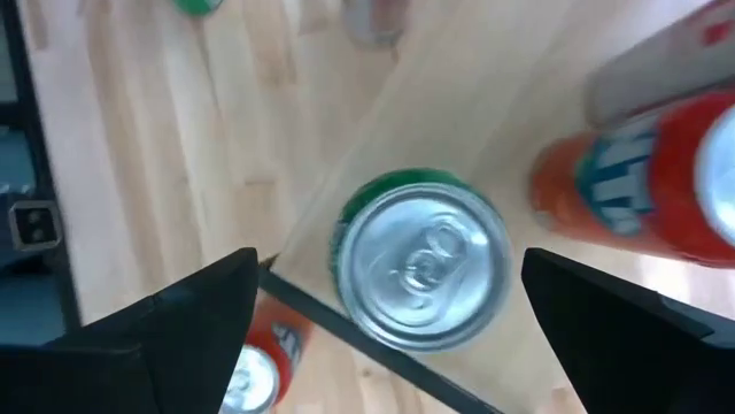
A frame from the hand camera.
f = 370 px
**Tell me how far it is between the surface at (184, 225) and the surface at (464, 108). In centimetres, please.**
30.7 centimetres.

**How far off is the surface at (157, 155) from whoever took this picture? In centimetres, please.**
39.0 centimetres.

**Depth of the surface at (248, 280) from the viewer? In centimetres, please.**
9.7 centimetres.

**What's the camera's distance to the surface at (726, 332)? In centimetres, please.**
6.1 centimetres.

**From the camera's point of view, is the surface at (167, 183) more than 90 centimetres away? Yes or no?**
No.

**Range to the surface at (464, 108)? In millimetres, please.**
240 millimetres.

